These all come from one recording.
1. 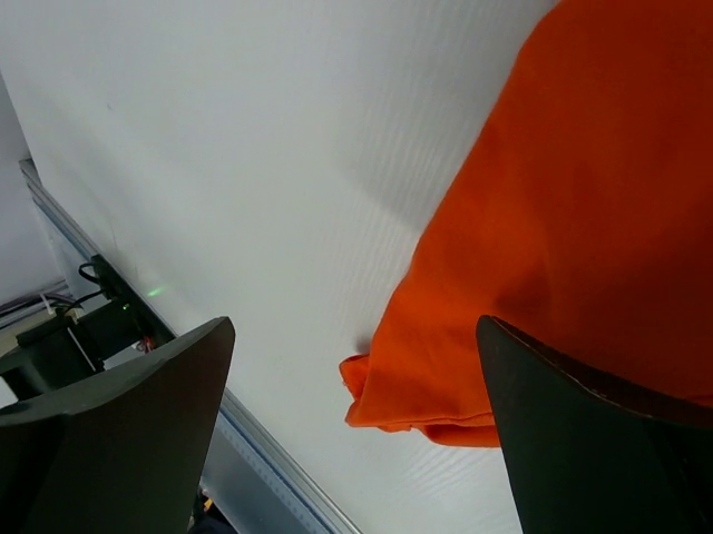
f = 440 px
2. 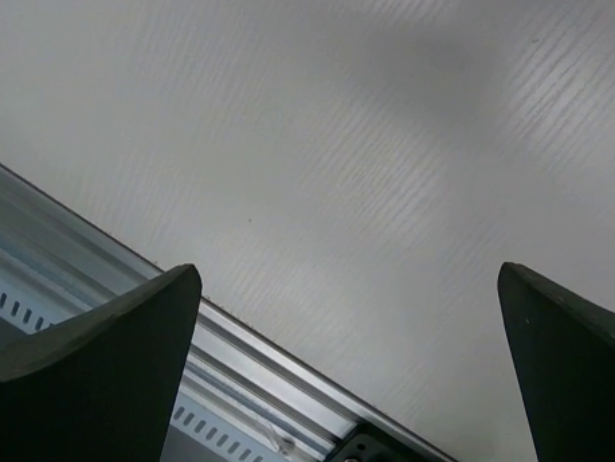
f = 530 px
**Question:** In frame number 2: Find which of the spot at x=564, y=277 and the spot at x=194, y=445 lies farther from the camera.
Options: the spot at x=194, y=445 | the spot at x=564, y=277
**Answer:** the spot at x=194, y=445

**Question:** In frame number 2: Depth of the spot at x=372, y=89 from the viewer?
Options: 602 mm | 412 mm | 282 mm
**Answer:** 282 mm

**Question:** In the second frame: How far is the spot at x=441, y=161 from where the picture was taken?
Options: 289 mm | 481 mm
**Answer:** 289 mm

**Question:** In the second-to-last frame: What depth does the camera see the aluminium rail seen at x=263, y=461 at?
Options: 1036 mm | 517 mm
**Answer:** 517 mm

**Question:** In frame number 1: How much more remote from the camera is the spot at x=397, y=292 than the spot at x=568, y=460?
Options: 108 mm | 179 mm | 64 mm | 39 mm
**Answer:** 108 mm

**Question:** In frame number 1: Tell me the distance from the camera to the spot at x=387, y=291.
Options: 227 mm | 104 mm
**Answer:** 227 mm

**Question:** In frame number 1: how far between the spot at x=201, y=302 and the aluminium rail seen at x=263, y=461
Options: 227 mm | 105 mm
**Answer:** 227 mm

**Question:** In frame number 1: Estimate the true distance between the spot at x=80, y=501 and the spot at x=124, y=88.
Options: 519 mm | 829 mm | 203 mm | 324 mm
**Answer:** 324 mm

